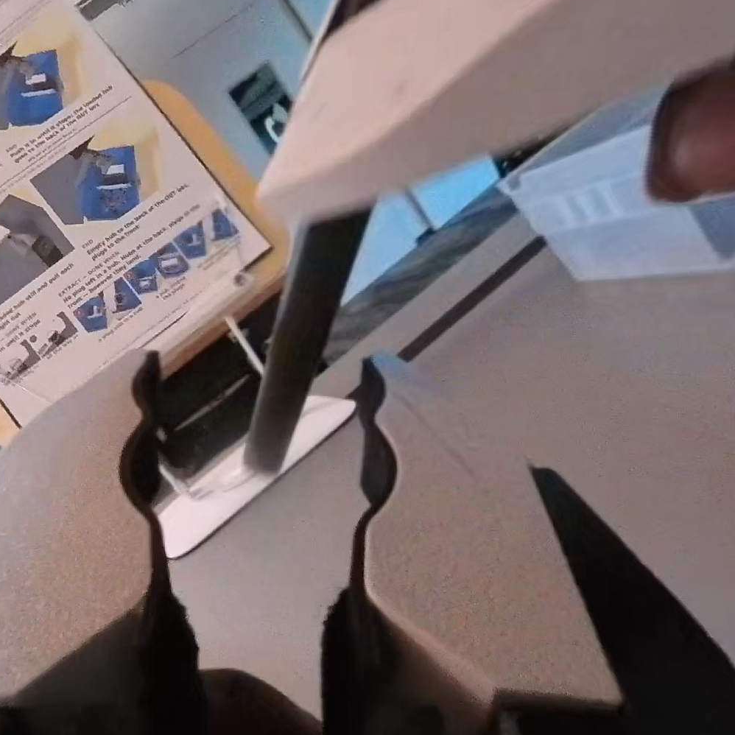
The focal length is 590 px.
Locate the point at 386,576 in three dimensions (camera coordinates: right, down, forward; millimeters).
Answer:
(2, 27, 76)

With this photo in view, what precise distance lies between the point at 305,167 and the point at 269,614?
31.9cm

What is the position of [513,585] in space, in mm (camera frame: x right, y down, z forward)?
(17, 27, 76)

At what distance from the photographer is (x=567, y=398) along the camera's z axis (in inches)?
14.62

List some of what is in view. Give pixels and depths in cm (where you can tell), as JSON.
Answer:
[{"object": "clear plastic box", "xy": [628, 214]}, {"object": "white stand", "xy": [222, 503], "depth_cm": 54.0}, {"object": "grey table", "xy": [590, 459], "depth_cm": 30.8}]

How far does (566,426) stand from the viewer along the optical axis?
1.127ft

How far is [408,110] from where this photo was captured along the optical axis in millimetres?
66

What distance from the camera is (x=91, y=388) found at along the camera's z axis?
0.105 metres

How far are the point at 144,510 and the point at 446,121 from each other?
0.245ft

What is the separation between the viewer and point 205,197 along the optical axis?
0.553 metres

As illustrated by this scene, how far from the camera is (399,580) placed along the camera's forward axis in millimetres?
74

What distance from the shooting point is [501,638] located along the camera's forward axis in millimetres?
69

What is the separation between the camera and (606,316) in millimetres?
438
